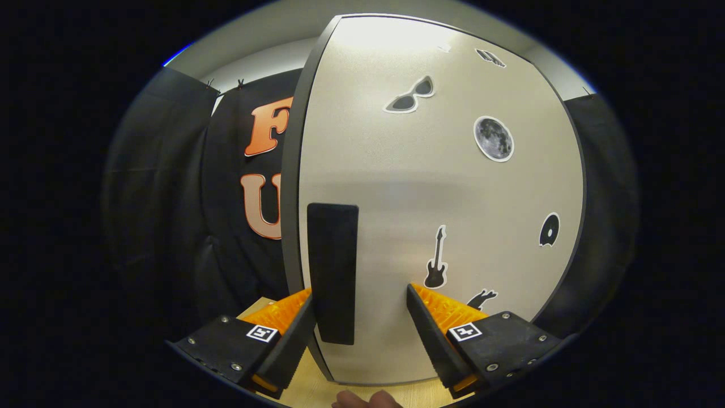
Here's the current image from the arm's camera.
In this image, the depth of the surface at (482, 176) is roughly 12 cm.
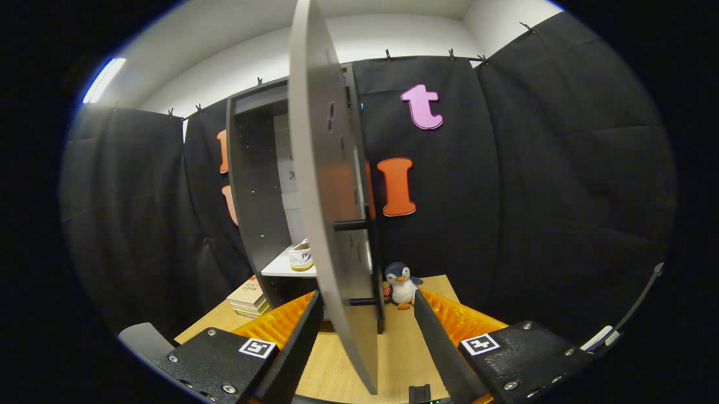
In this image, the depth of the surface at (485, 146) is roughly 83 cm.
